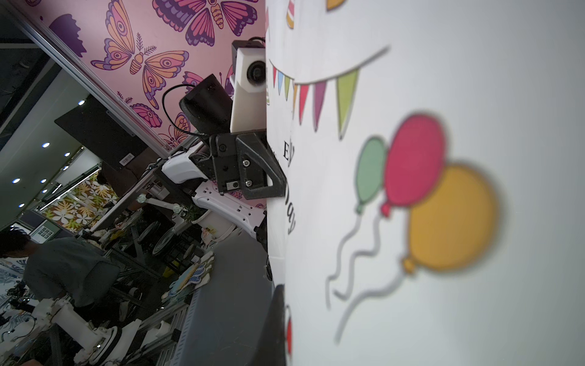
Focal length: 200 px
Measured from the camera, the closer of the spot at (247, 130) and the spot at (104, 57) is the spot at (247, 130).
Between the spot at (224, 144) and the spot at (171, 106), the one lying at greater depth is the spot at (171, 106).
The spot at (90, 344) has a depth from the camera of seventy-two centimetres.
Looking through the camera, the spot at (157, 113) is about sixty-nine centimetres away.
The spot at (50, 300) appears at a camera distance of seventy-one centimetres.
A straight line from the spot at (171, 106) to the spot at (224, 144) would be sixty-one centimetres long.
